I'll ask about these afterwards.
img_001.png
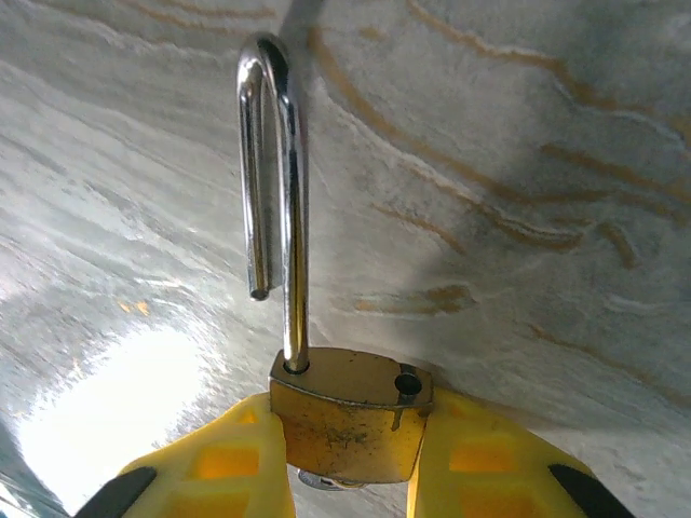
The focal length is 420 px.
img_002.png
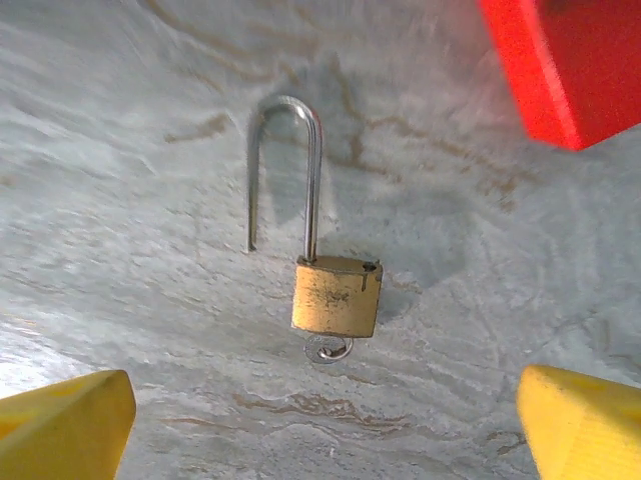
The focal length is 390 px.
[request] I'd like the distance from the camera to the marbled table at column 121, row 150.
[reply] about 5.3 inches
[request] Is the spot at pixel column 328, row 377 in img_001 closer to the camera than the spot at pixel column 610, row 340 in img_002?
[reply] yes
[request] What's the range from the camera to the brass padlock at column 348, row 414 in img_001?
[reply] about 3.0 inches
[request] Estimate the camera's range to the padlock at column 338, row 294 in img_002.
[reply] about 5.3 inches
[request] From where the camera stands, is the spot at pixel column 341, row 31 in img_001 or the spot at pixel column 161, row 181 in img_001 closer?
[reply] the spot at pixel column 341, row 31 in img_001
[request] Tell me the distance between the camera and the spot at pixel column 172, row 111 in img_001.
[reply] about 3.2 inches
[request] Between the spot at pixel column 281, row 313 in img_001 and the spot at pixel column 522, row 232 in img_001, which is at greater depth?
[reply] the spot at pixel column 281, row 313 in img_001
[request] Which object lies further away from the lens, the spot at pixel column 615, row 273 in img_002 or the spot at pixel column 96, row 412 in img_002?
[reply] the spot at pixel column 615, row 273 in img_002
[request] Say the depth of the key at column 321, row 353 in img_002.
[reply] about 6.2 inches
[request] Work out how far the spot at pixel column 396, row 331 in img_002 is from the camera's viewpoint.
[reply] about 6.0 inches
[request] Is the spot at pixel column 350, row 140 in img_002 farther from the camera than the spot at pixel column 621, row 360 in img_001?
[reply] yes
